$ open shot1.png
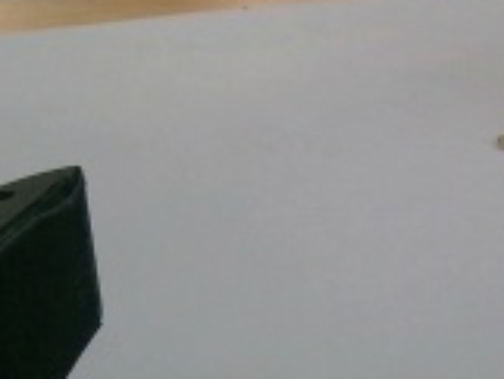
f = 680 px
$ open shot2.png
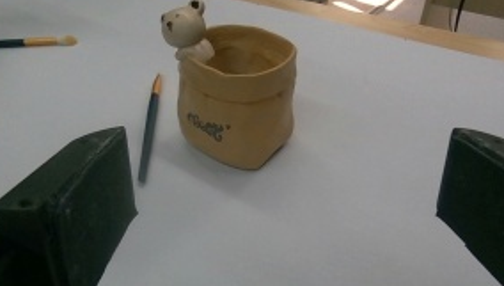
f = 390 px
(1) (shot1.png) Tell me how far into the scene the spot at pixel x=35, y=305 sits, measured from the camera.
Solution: 8.1 cm
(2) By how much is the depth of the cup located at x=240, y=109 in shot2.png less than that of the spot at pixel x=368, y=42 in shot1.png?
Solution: 22.3 cm
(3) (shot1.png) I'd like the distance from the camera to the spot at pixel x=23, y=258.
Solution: 7.9 cm
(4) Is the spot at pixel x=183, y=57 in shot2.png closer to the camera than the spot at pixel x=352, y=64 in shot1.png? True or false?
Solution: True
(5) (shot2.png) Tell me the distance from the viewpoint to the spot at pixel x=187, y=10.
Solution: 23.8 cm
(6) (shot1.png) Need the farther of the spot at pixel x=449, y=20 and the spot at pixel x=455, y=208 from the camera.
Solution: The spot at pixel x=449, y=20
